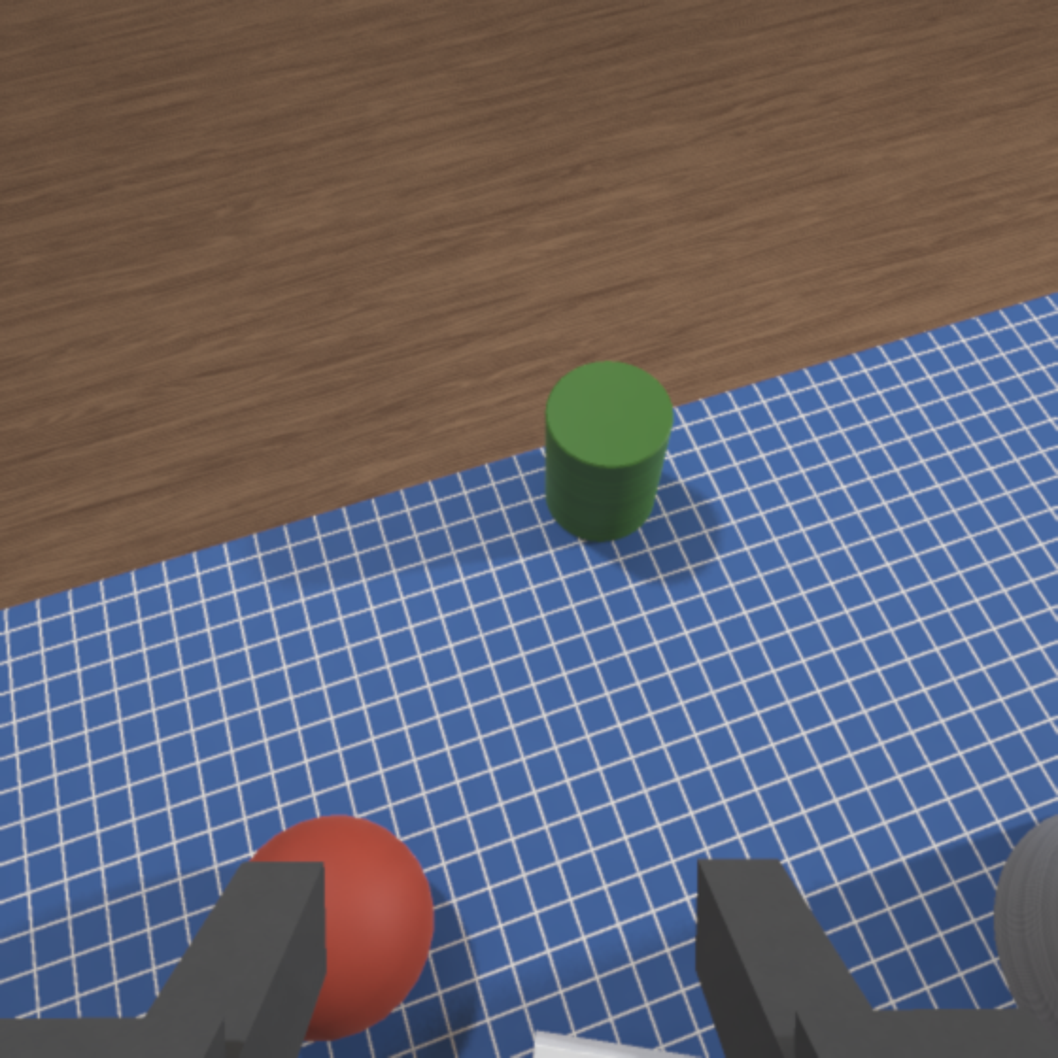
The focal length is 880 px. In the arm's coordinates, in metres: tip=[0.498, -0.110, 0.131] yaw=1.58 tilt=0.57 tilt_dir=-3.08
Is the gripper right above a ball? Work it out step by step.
Ball: pixel (361, 919)
Going straight down, the gripper lands at: (529, 944)
Error right in the picture ≈ -0.041 m
Error up in the picture ≈ 0.004 m
Picture right, in the arm's axes = (cos(yaw), sin(yaw)) = (cos(1.58), sin(1.58)) = (-0.009, 1.000)
Picture up, in the arm's axes = (-sin(yaw), cos(yaw)) = (-1.000, -0.009)
Move = error right × picture right + error up × picture up = -0.041 × (-0.009, 1.000) + 0.004 × (-1.000, -0.009) = (-0.004, -0.041) m
Target = tip + move = (0.498, -0.110) + (-0.004, -0.041) = (0.494, -0.151) m
Length of the move = √((-0.004)² + (-0.041)²) = 0.041 m
Lined up (within 0.02 m)? 0.041 ≥ 0.02, so no
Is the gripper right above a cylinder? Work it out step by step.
Cylinder: pixel (605, 448)
Going straight down, the gripper lands at: (529, 944)
Error right in the picture ≈ 0.026 m
Error up in the picture ≈ 0.141 m
Picture right, in the arm's axes = (cos(yaw), sin(yaw)) = (cos(1.58), sin(1.58)) = (-0.009, 1.000)
Picture up, in the arm's axes = (-sin(yaw), cos(yaw)) = (-1.000, -0.009)
Move = error right × picture right + error up × picture up = 0.026 × (-0.009, 1.000) + 0.141 × (-1.000, -0.009) = (-0.141, 0.025) m
Target = tip + move = (0.498, -0.110) + (-0.141, 0.025) = (0.357, -0.085) m
Length of the move = √((-0.141)² + 0.025²) = 0.143 m
Lined up (within 0.02 m)? 0.143 ≥ 0.02, so no
